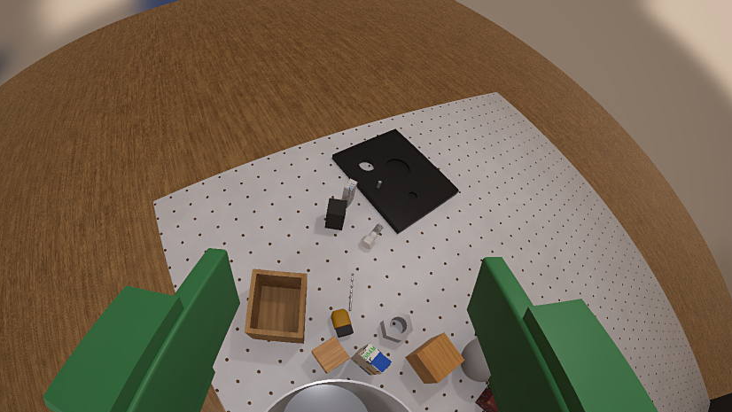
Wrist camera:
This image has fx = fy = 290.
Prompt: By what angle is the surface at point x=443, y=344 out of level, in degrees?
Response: 0 deg.

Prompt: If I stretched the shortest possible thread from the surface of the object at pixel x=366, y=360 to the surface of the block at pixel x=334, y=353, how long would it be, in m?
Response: 0.004 meters.

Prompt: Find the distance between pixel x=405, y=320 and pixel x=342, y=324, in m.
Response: 0.086 meters.

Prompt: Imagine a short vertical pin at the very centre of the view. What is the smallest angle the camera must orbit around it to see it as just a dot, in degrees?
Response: 36 deg.

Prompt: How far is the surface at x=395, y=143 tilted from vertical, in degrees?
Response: 90 deg.

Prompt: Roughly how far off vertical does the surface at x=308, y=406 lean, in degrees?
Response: 90 deg.

